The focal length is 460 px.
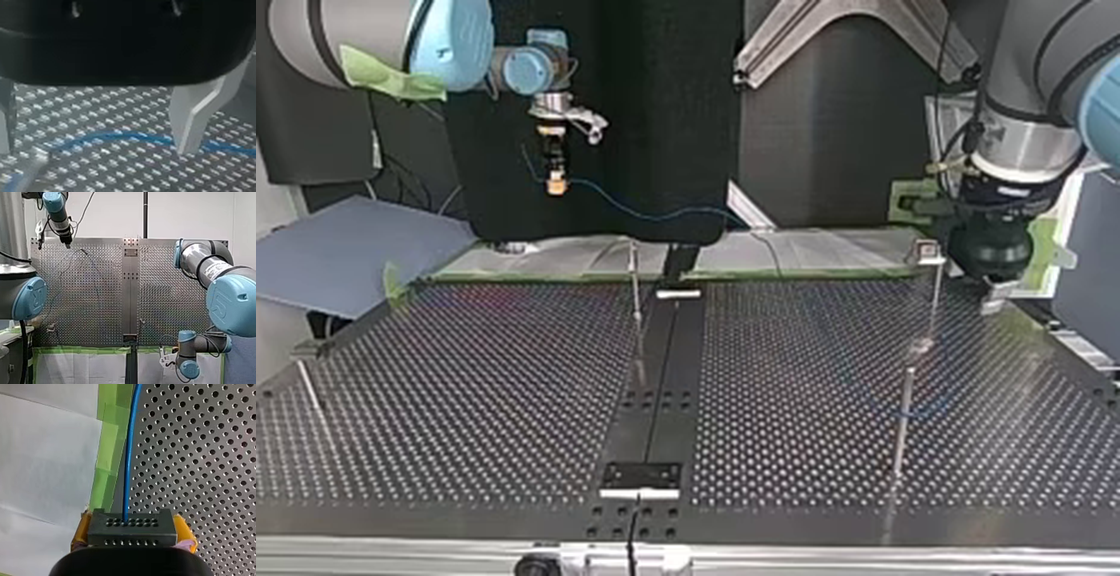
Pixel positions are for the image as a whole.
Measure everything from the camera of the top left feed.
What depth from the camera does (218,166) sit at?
0.544 m

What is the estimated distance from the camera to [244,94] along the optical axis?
2.106 ft

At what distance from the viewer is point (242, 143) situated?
0.585 meters

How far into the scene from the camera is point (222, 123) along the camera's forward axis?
589 mm

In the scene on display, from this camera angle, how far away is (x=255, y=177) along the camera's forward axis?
22.10 inches

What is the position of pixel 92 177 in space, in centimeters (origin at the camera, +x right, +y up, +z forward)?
(-3.4, -7.9, 45.1)

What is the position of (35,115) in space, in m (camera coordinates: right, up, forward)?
(-0.092, -0.020, 0.460)

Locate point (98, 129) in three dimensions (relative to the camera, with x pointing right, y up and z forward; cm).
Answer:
(-3.0, -3.5, 48.9)

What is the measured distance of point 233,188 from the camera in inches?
21.08

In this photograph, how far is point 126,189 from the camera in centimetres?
46.7

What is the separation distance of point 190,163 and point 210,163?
0.028 meters

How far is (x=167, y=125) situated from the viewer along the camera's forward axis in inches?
21.33

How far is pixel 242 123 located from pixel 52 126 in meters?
0.260

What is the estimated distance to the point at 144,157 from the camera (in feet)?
1.634
